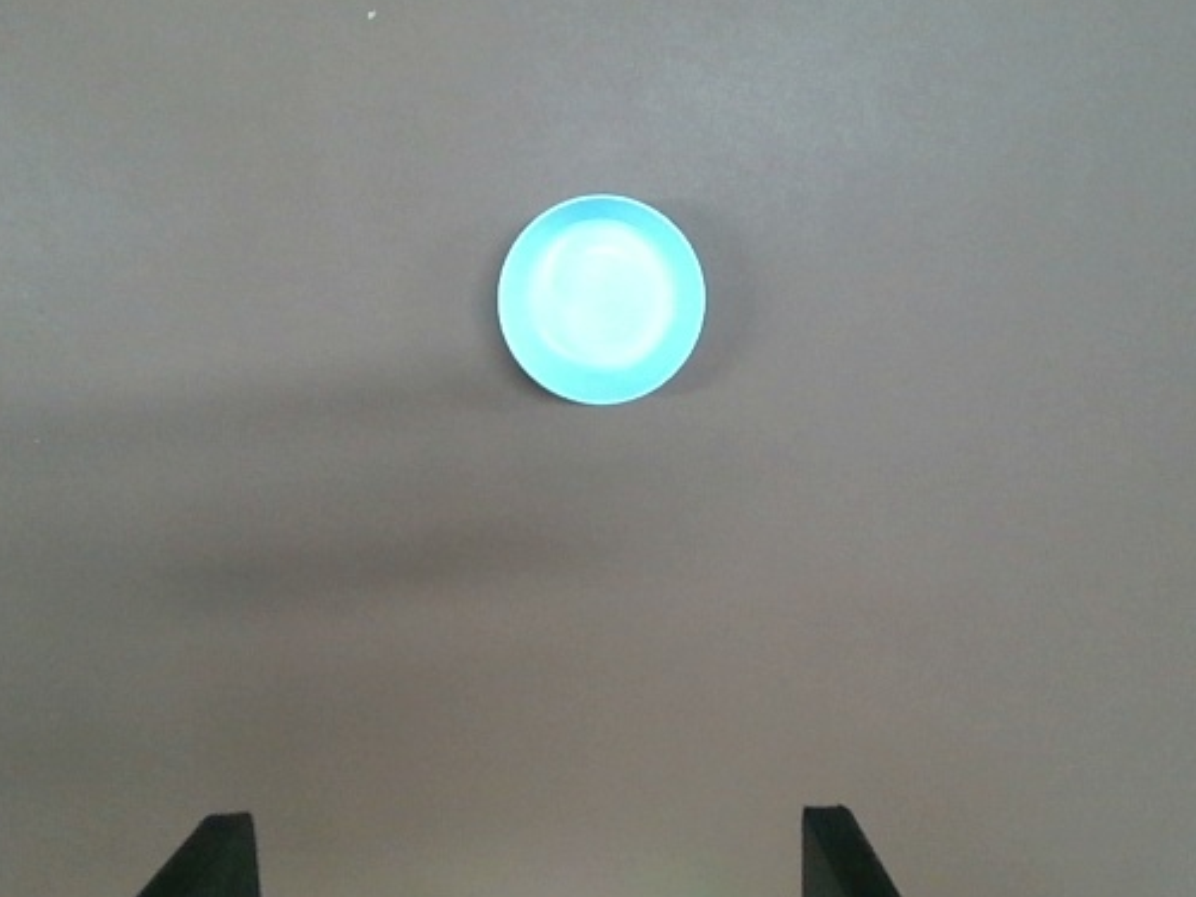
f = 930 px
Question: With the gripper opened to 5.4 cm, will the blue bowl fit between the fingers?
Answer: no

